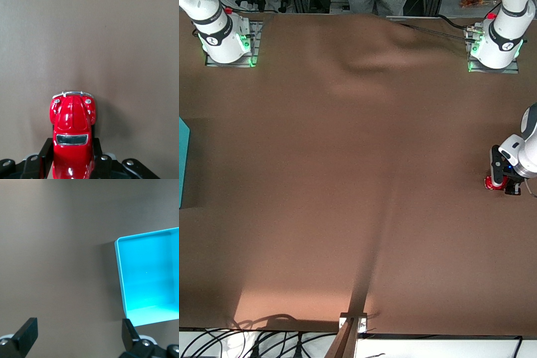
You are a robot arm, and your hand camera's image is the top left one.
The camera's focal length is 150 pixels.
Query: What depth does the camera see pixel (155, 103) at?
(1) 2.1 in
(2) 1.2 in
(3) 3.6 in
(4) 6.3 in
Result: 4
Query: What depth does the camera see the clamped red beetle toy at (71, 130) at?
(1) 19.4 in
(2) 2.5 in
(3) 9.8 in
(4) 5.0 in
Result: 4
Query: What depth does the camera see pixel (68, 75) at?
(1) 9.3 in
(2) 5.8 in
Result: 2
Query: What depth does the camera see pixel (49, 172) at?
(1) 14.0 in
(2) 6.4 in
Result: 2
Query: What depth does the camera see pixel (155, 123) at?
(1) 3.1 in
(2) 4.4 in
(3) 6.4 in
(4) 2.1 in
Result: 3
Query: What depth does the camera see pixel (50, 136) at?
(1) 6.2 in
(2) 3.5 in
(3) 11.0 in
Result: 1
